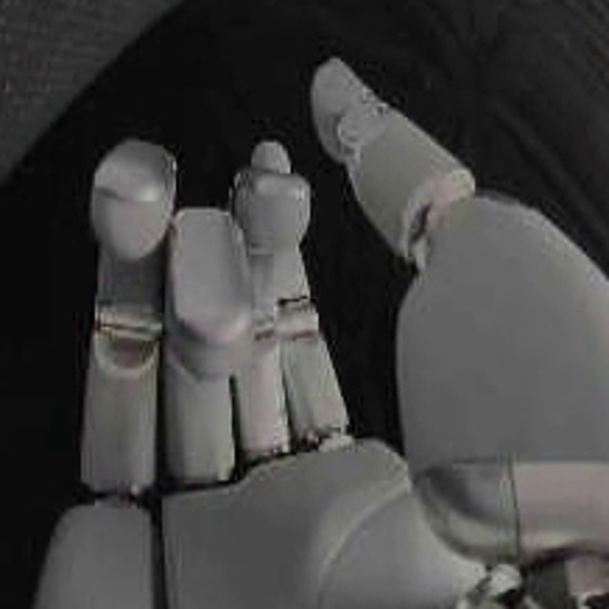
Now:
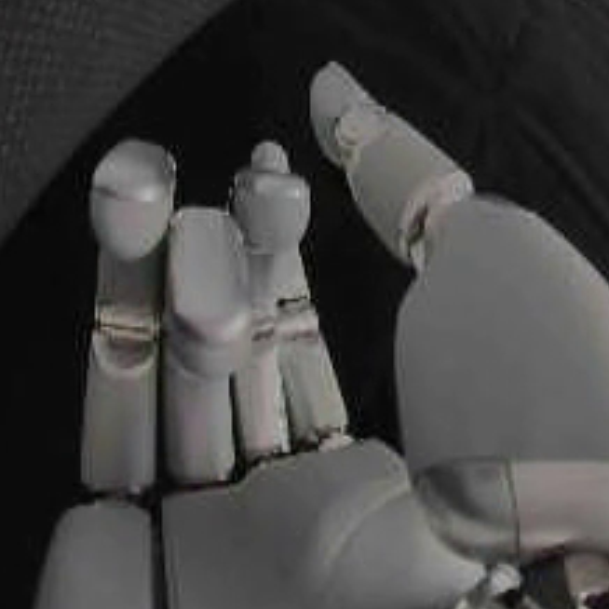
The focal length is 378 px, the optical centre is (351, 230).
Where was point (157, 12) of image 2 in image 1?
[112, 4]
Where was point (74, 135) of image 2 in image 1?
[28, 131]
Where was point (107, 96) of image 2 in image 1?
[62, 91]
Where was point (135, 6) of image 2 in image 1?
out of view
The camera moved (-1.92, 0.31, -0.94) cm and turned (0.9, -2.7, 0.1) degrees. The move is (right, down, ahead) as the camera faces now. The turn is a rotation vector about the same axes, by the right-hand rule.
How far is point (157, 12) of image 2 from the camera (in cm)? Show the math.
Match in image 1: (112, 4)
Lens distortion: too large to triangulate
Estimated depth ≈ 24.9 cm
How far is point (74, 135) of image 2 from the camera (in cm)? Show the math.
Match in image 1: (28, 131)
Lens distortion: too large to triangulate
Estimated depth ≈ 23.6 cm
